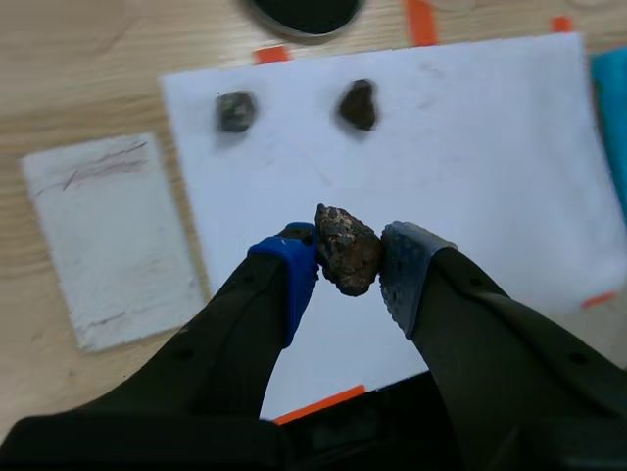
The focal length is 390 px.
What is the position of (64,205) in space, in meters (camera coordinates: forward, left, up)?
(0.182, 0.121, 0.018)

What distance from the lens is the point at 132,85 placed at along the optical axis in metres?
0.200

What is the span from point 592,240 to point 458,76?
15.9cm

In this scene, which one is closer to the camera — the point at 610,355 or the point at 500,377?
the point at 500,377

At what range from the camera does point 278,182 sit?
22.1 cm

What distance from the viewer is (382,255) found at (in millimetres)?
135

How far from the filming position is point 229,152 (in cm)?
21.4

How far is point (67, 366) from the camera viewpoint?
0.196 metres

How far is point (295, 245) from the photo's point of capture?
0.119 m

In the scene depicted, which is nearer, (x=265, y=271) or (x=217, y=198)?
(x=265, y=271)

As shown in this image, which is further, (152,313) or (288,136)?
(288,136)

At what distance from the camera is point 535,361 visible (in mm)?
74

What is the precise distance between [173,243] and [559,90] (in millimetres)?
280

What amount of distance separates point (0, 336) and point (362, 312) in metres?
0.191

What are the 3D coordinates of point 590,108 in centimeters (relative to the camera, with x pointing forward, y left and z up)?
(28.1, -20.1, 9.9)

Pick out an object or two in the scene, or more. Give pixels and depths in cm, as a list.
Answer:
- mineral (348, 250): 12.6 cm

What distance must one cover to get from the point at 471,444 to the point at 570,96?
11.02 inches

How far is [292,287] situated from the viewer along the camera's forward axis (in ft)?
0.383
